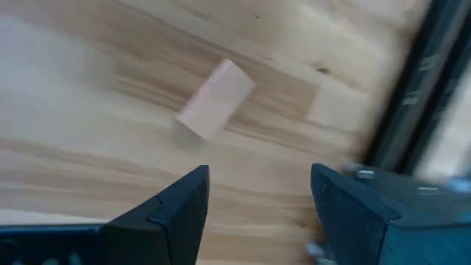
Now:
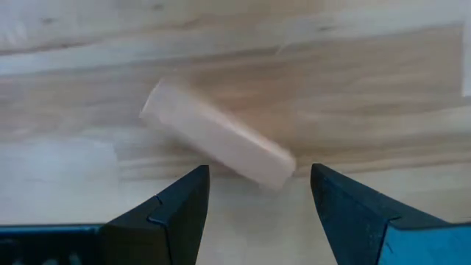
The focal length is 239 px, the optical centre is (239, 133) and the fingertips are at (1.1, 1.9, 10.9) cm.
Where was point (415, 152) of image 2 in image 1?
[279, 136]
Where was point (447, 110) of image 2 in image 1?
[299, 123]
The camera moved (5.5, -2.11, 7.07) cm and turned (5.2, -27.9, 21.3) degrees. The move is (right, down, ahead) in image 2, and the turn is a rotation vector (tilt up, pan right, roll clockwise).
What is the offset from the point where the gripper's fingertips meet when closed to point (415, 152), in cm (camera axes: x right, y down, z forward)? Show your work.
In image 1: (279, 136)
Lens distortion: small
Corrected for the turn = (279, 136) rotated by (-5.2, 27.9, -21.3) degrees = (421, 117)
Shift in y = 117 − 152 = -35 px
Pixels from centre = 117 − 133 = -16 px
Depth = (focal length × move down − pixels from centre × move ahead) ÷ shift = (239 × (-2.11) − (-16) × 7.07) ÷ (-35) = (-504.29 − (-113.12)) ÷ (-35) = -391.17 ÷ (-35) = 11.2 cm
Right of the camera = (x − centre x) × depth ÷ focal length = (415 − 239) × 11.2 ÷ 239 = 8.2 cm
Down from the camera = (y − centre y) × depth ÷ focal length = (152 − 133) × 11.2 ÷ 239 = 0.9 cm
Offset = (right, down, depth) − fingertips = (8.2, 0.9, 11.2) − (1.1, 1.9, 10.9) = (7.1, -1.0, 0.3) cm
Would closing now pinch that exact spot? no
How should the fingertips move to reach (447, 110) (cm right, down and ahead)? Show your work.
In image 1: (299, 123)
Lens distortion: small
Corrected for the turn = (299, 123) rotated by (-5.2, 27.9, -21.3) degrees = (443, 92)
Shift in y = 92 − 110 = -18 px
Pixels from centre = 92 − 133 = -41 px
Depth = (focal length × move down − pixels from centre × move ahead) ÷ shift = (239 × (-2.11) − (-41) × 7.07) ÷ (-18) = (-504.29 − (-289.87)) ÷ (-18) = -214.42 ÷ (-18) = 11.9 cm
Right of the camera ≈ 10.5 cm
Down from the camera ≈ -1.1 cm
Offset = (right, down, depth) − fingertips = (10.5, -1.1, 11.9) − (1.1, 1.9, 10.9) = (9.4, -3.0, 1.0) cm
Would closing now pinch that exact spot? no
